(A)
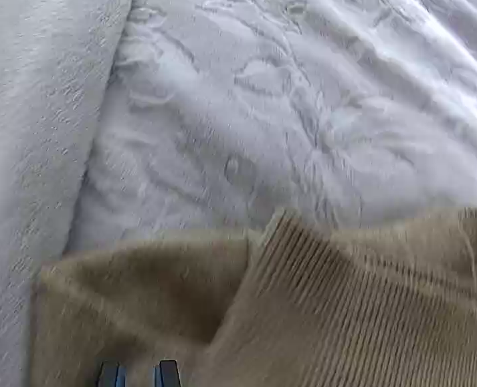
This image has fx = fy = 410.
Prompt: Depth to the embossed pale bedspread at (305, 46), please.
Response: Maybe 0.21 meters.

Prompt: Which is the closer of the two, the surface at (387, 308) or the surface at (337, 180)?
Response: The surface at (387, 308) is closer.

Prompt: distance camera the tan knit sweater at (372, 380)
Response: It's 0.13 meters away.

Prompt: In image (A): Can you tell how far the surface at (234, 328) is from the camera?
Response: Roughly 0.13 meters from the viewpoint.

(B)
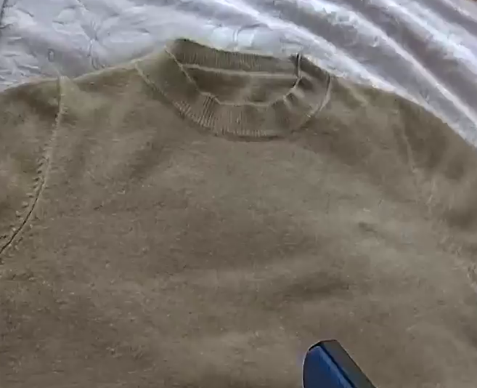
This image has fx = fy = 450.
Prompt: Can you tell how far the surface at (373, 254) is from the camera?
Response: Roughly 0.35 meters.

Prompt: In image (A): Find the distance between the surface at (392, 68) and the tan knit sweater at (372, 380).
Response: roughly 0.17 meters

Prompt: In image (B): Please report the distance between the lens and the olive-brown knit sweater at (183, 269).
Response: The depth is 0.31 meters.

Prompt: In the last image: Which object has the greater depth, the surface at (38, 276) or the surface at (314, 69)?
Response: The surface at (314, 69), it's more distant.

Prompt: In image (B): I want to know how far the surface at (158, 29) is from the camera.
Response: Looks like 0.40 meters.

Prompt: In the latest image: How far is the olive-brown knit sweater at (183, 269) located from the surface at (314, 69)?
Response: That's roughly 0.23 meters.

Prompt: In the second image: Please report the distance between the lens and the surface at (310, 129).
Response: It's 0.40 meters away.

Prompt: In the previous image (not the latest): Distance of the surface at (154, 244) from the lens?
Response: Looks like 0.14 meters.

